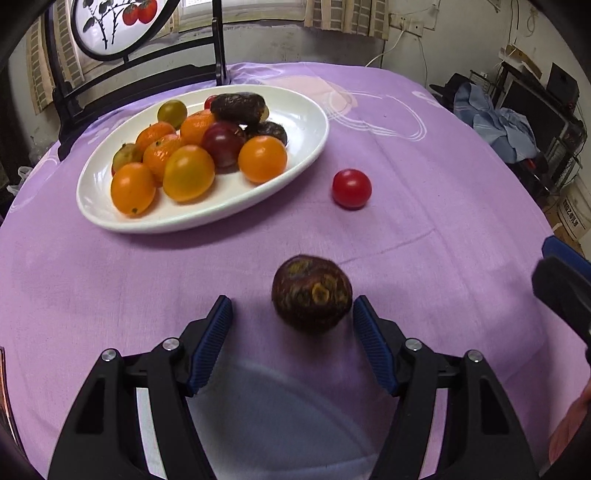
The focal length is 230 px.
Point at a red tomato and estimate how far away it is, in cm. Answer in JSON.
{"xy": [351, 188], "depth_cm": 15.5}
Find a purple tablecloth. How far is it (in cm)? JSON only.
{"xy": [425, 240], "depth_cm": 15.3}
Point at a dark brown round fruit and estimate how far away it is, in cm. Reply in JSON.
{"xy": [312, 293], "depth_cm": 10.7}
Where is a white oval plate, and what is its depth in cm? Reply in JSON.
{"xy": [307, 110], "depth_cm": 21.0}
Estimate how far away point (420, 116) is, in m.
0.266
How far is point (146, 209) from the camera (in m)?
0.149
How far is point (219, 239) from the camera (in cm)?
14.7
